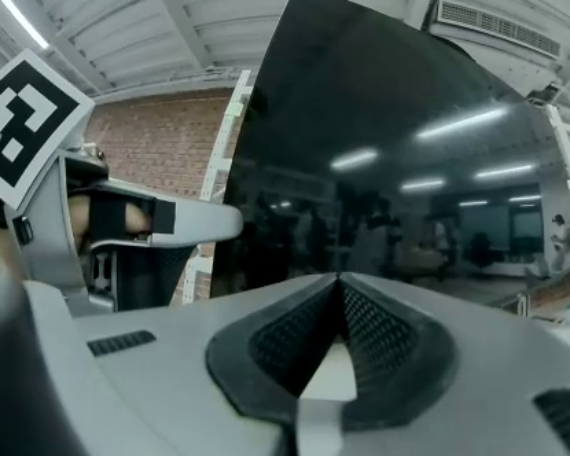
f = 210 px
Q1. how far past the point at (489,50) is the point at (144,168), depth-wise
A. 7321 mm B. 1721 mm C. 3549 mm D. 834 mm
A1. B

Q2. Can you estimate how far the point at (169,143) is from the point at (433,6)?
A. 24101 mm B. 11998 mm C. 5972 mm D. 2973 mm
A2. D

Q3. Depth-wise, the point at (412,24) or the point at (169,143): which comes first?
A. the point at (412,24) B. the point at (169,143)
A3. A

Q4. what depth is the point at (220,147) at
A. 1760 mm B. 851 mm
A4. B

